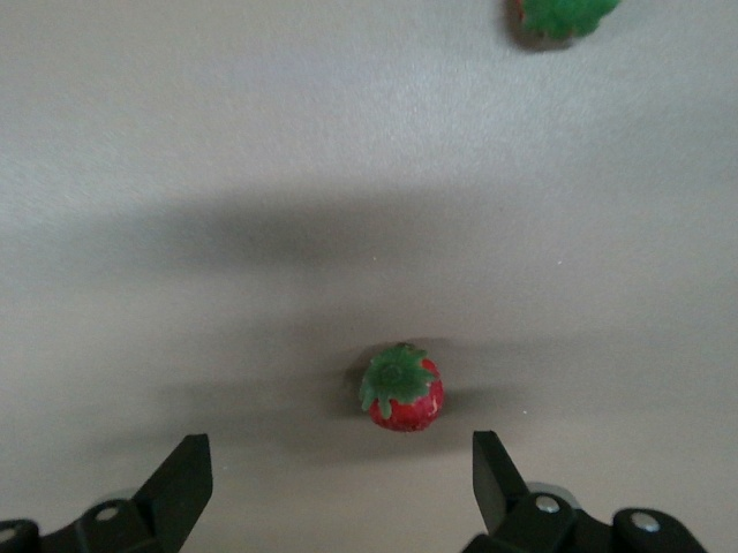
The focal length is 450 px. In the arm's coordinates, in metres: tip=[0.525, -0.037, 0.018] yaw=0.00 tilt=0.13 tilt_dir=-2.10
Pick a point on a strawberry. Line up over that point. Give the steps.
Strawberry: pixel (400, 392)
Where the gripper would land: (349, 406)
Gap right in the image: about 0.021 m
Gap up in the image: about 0.019 m
Image right, in the arm's axes = (cos(yaw), sin(yaw)) = (cos(0.00), sin(0.00)) = (1.000, 0.000)
Image up, in the arm's axes = (-sin(yaw), cos(yaw)) = (0.000, 1.000)
Move = gap right * image right + gap up * image up = 0.021 * (1.000, 0.000) + 0.019 * (0.000, 1.000) = (0.021, 0.019) m
Goal = tip + move = (0.525, -0.037) + (0.021, 0.019) = (0.546, -0.018) m
Distance to move = sqrt(0.021^2 + 0.019^2) = 0.028 m
Lined up to begin with (within 0.02 m)? 0.028 >= 0.02, so no
